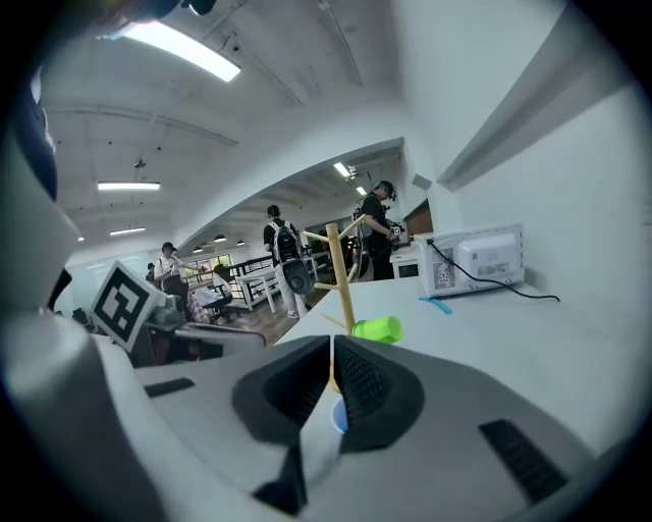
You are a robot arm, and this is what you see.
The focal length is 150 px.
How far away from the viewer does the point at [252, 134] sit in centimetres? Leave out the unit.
217
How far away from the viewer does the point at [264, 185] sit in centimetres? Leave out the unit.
228
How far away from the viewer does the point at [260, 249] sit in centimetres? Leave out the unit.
472
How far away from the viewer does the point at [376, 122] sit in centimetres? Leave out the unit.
154
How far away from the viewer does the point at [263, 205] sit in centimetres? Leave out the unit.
457
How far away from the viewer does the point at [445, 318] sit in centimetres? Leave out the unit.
41
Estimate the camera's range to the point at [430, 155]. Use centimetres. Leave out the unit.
127
